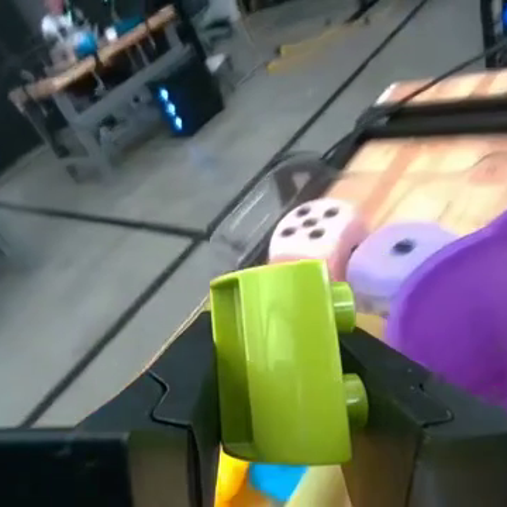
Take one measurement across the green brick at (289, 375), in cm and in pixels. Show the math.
Real size ≈ 3.3 cm
Edge pixels: (279, 264), (297, 463)
Size in the image = √((297 - 279)² + (463 - 264)²) = 200 px
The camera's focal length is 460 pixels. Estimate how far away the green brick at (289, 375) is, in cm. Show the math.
Distance = focal length × real size / size in the image = 460 × 3.3 / 200 = 7.6 cm
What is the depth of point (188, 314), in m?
1.965
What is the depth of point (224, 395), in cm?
8.2
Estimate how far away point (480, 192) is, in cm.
51.7
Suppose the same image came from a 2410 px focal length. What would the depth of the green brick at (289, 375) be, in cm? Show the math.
Distance = focal length × real size / size in the image = 2410 × 3.3 / 200 = 39.8 cm
